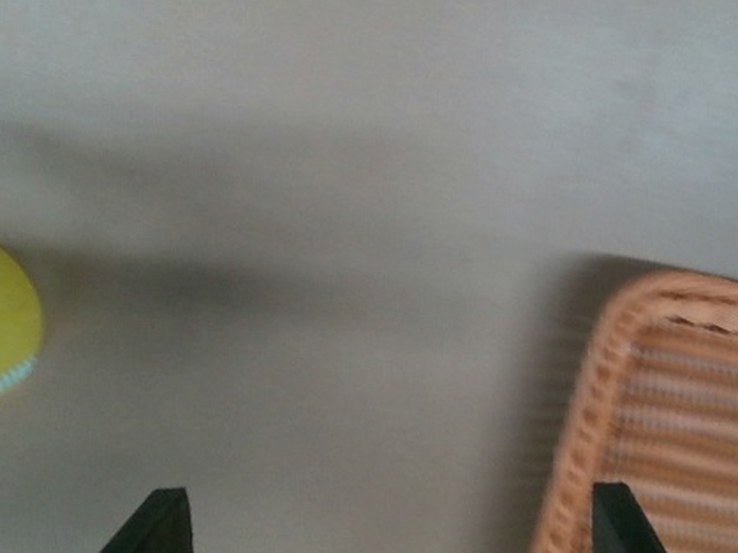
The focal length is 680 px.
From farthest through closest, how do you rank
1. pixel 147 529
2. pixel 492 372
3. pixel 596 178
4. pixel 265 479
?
pixel 265 479 → pixel 492 372 → pixel 596 178 → pixel 147 529

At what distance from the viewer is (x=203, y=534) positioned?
1.372 feet

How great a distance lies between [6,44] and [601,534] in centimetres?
36.7

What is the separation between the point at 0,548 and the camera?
43.2cm

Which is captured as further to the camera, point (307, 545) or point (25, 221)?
point (307, 545)

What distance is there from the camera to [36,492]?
422mm

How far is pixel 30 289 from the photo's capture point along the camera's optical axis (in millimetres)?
389

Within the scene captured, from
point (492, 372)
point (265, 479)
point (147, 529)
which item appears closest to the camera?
point (147, 529)

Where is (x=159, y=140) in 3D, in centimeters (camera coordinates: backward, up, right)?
(-36.7, 7.2, -10.9)

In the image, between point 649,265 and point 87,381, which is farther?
point 87,381

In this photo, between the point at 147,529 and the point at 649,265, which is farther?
the point at 649,265

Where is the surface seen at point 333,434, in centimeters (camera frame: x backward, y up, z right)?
(-39.6, -9.0, -1.9)

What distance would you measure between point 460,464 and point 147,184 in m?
0.23

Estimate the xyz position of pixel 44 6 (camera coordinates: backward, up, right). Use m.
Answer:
(-0.356, 0.138, -0.164)

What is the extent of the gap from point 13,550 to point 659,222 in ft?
1.38

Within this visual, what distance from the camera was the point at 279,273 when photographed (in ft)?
1.24

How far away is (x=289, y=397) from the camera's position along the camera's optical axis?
0.39 m

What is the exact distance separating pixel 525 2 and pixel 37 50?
251 mm

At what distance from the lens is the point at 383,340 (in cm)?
38.1

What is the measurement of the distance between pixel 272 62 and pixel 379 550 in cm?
28.3

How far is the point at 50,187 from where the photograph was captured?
0.38 meters

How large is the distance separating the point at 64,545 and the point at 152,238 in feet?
0.65

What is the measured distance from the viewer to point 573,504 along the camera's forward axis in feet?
1.09
